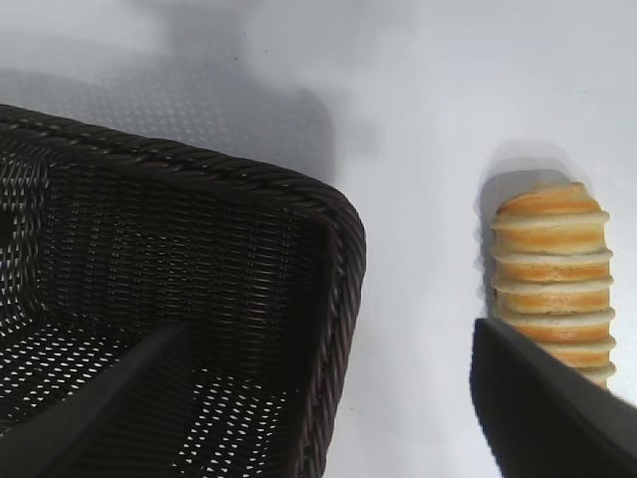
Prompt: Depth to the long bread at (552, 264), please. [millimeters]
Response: 278

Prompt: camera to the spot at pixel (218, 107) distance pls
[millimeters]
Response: 357

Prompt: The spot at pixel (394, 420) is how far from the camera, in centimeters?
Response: 33.9

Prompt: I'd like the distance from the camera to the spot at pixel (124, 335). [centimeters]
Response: 37.7

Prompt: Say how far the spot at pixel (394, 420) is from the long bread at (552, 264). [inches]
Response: 5.7

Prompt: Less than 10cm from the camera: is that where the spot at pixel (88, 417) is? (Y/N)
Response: Y

